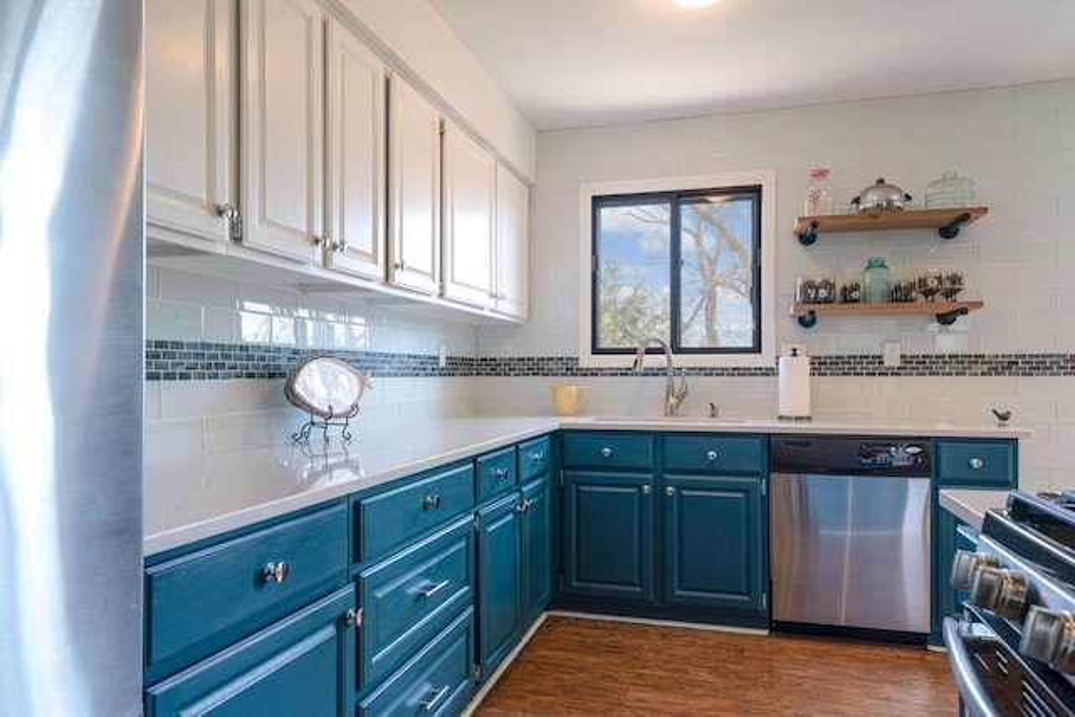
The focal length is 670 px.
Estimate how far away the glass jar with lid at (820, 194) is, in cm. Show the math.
Opposite edges: (818, 168), (818, 215)
Physical size ≈ 22.5 cm
Apparent size = 215 - 168 = 47 px
Depth = focal length * physical size / apparent size = 670 * 22.5 / 47 = 320.7 cm
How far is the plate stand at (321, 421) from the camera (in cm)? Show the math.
Opposite edges: (291, 435), (351, 433)
Physical size ≈ 19.1 cm
Apparent size = sqrt((351 - 291)^2 + (435 - 433)^2) = 60 px
Depth = focal length * physical size / apparent size = 670 * 19.1 / 60 = 213.3 cm
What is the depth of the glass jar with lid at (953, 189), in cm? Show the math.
Opposite edges: (925, 191), (975, 191)
Physical size ≈ 22.8 cm
Apparent size = 975 - 925 = 50 px
Depth = focal length * physical size / apparent size = 670 * 22.8 / 50 = 305.5 cm
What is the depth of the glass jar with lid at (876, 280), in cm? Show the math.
Opposite edges: (876, 256), (876, 303)
Physical size ≈ 21.7 cm
Apparent size = 303 - 256 = 47 px
Depth = focal length * physical size / apparent size = 670 * 21.7 / 47 = 309.3 cm
